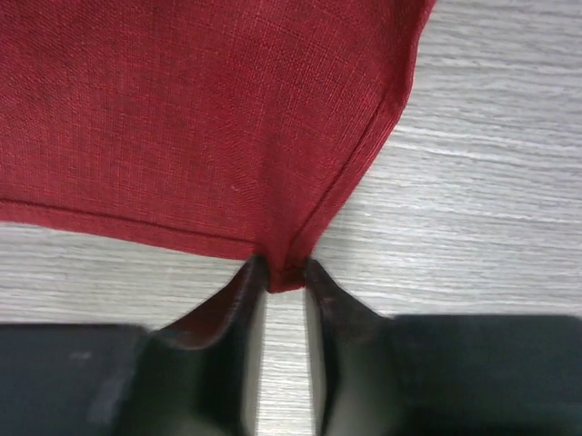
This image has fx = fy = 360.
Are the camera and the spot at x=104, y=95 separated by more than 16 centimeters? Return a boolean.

False

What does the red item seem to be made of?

It seems to be made of woven fabric.

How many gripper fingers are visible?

Two gripper fingers.

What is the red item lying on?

It is lying on a light grey surface with a wood-grain look.

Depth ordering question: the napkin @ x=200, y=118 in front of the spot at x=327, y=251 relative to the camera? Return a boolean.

True

